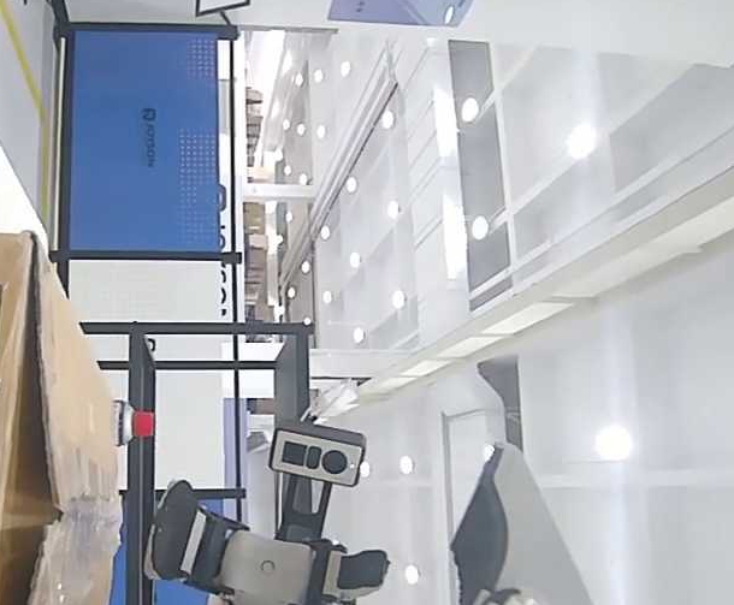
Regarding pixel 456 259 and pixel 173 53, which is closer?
pixel 173 53

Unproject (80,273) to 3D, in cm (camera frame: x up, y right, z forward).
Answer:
(20.9, -162.7, 316.1)

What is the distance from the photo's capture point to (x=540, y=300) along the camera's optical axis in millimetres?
5066

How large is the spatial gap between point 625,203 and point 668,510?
2.240m

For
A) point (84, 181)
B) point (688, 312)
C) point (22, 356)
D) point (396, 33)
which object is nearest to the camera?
point (22, 356)

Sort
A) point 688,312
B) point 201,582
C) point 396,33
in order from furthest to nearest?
point 688,312 > point 396,33 > point 201,582

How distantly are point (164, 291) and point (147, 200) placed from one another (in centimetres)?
57.3

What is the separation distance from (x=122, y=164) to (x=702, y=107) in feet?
12.428

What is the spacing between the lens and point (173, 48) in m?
3.781

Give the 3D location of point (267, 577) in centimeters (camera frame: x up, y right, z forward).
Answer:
(-16.3, -5.4, 32.2)

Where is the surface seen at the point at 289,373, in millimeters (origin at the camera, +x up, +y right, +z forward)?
(-142, -154, 1201)

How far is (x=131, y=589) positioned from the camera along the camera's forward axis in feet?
3.122

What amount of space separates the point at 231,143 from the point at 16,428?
3.719m

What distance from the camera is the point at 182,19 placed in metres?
3.718

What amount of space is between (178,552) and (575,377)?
5.311 m

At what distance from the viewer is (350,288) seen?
7211 mm

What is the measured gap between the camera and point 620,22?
4.080 m

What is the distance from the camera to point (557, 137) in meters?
5.334

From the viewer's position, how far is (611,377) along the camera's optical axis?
5.045 m

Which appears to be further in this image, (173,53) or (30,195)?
(173,53)

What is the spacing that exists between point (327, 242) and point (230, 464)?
4.539 meters

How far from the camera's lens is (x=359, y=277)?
7.240m

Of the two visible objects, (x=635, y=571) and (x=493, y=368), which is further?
(x=493, y=368)
